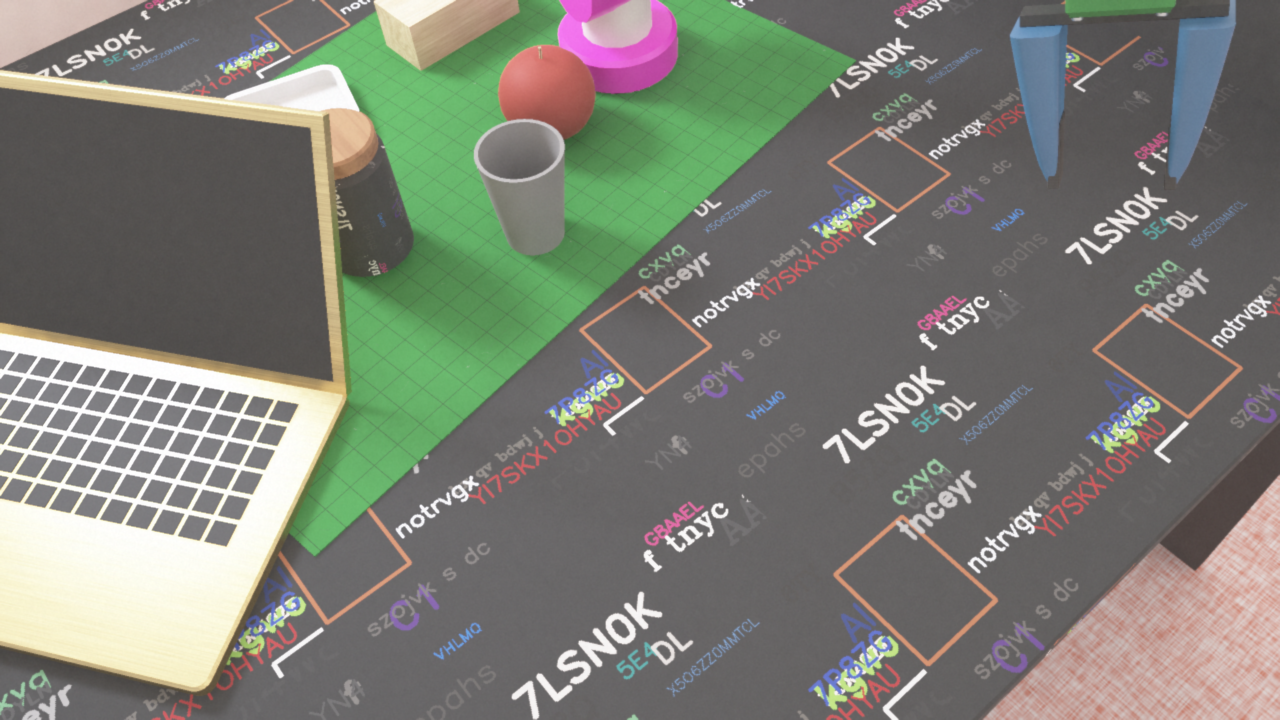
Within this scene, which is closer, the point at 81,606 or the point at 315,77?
the point at 81,606

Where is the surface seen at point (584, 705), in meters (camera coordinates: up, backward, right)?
(-0.201, -0.616, -0.032)

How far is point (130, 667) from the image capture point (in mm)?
631

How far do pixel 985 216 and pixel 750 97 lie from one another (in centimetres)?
22.8

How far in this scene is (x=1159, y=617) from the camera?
1250 mm

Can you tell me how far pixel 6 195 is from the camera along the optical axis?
730 mm

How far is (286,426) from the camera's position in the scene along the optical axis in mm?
725

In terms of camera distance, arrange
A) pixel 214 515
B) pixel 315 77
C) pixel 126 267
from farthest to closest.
pixel 315 77, pixel 126 267, pixel 214 515

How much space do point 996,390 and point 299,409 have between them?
48.1 centimetres

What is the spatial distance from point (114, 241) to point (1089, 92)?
2.540 ft

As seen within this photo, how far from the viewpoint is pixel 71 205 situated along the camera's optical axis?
2.365 feet

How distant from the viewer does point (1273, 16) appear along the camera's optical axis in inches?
32.81

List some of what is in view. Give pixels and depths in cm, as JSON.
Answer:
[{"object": "laptop", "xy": [158, 366], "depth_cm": 76.3}, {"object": "jar", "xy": [366, 198], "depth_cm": 75.2}]

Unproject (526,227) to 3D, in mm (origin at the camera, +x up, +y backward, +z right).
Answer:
(99, -791, -85)

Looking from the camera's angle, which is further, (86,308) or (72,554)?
(86,308)

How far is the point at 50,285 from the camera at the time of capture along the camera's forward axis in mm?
757

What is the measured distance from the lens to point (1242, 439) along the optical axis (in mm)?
694

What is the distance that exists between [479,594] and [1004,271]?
0.446 m
